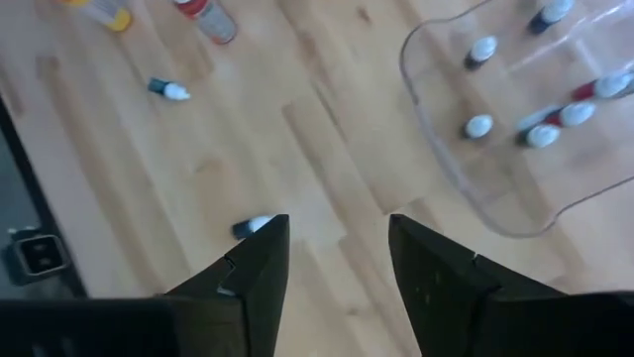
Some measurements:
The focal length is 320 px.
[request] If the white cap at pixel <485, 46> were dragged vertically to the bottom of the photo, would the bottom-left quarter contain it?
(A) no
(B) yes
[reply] (A) no
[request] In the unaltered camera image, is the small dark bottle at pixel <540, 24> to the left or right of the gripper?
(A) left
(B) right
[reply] (B) right
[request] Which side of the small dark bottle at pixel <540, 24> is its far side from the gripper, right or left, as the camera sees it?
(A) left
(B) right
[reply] (B) right
